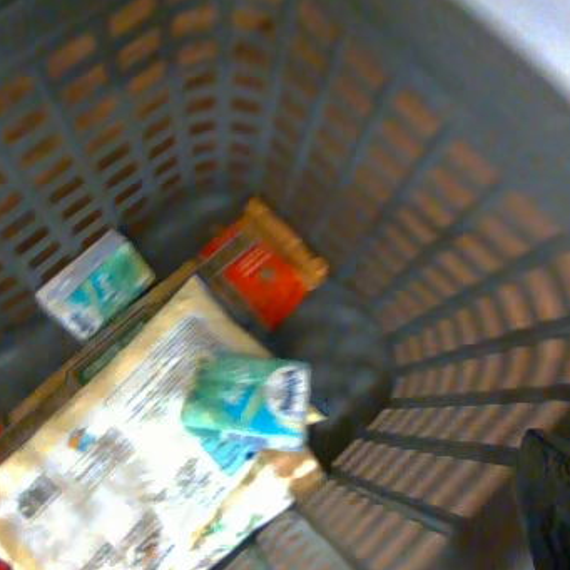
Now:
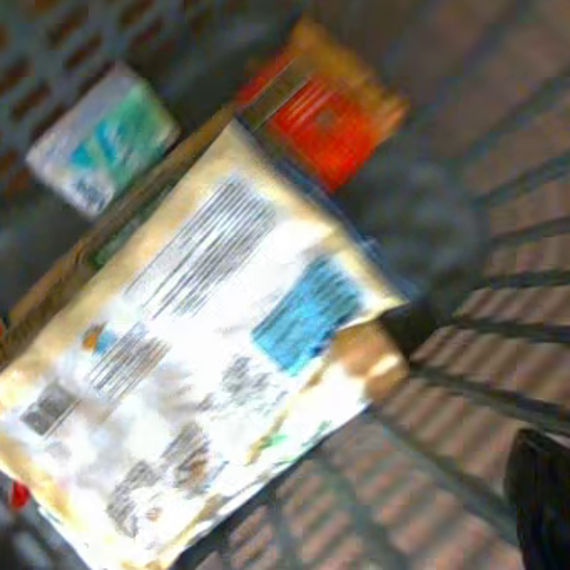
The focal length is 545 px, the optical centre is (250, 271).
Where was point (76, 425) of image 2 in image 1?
[56, 511]
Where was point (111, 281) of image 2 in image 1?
[93, 394]
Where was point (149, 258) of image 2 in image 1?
[124, 377]
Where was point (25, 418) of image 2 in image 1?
[16, 504]
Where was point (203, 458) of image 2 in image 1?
[155, 541]
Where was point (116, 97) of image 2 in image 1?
[108, 252]
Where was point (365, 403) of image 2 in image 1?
[289, 500]
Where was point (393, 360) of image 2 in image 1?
[312, 465]
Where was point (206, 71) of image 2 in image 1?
[179, 231]
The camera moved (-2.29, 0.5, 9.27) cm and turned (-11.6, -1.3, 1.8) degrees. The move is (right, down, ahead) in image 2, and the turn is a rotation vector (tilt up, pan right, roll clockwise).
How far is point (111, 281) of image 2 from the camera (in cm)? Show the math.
Match in image 1: (93, 394)
Lens distortion: small
With the camera's turn undone = (93, 394) rotated by (11.6, 1.3, -1.8) degrees = (112, 286)
Disparity in y = 286 − 281 = 5 px, too small to triangulate
Depth by eye ≈ 28.6 cm
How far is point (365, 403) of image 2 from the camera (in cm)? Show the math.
Match in image 1: (289, 500)
Lens distortion: small
With the camera's turn undone = (289, 500) rotated by (11.6, 1.3, -1.8) degrees = (304, 378)
Disparity in x = 304 − 365 = -61 px
Pixels from centre = 304 − 250 = 54 px
Depth = (focal length × move right − pixels from centre × move ahead) / disparity = (545 × (-2.29) − 54 × 9.27) / (-61) = (-1248.05 − 500.58) / (-61) = -1748.63 / (-61) = 28.7 cm
